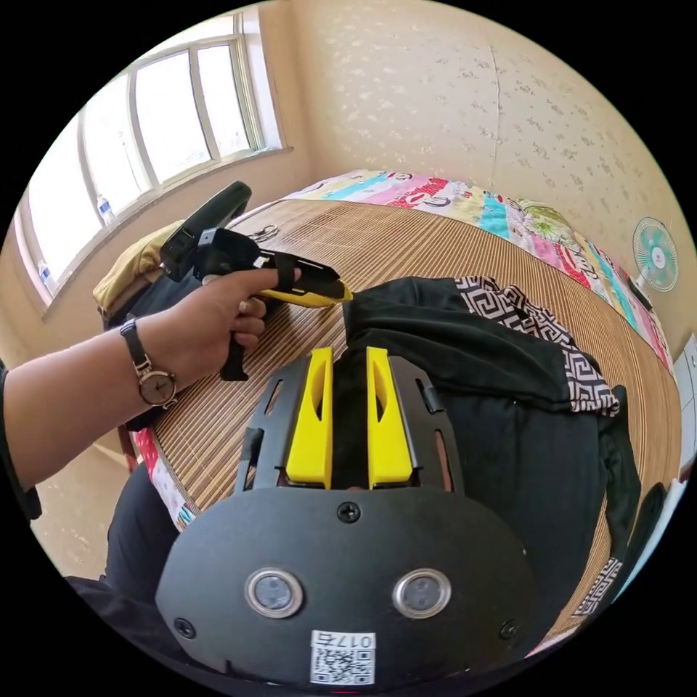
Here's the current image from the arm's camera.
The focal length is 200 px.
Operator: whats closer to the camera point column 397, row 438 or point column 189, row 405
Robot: point column 397, row 438
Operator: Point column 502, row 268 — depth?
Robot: 35.6 cm
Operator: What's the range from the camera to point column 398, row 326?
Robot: 24.8 cm
